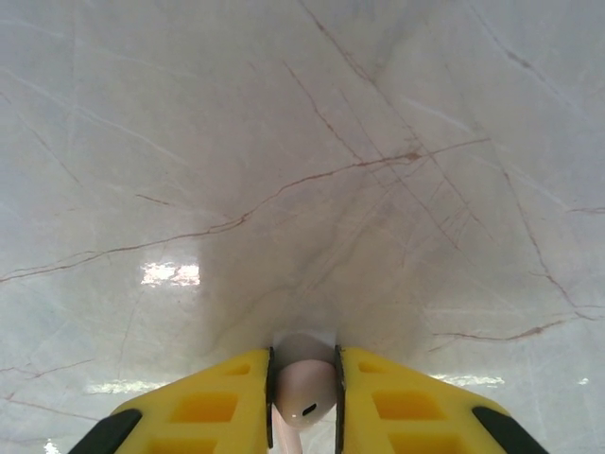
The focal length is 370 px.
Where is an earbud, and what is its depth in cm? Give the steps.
Pixel: (305, 396)
Opposite edges: (305, 360), (305, 427)
Apparent size = 427 - 360 = 67 px
Real size ≈ 1.6 cm
Depth = focal length * real size / apparent size = 370 * 1.6 / 67 = 8.8 cm
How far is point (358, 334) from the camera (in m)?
0.09
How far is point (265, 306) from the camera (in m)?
0.09
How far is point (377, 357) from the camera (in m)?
0.08
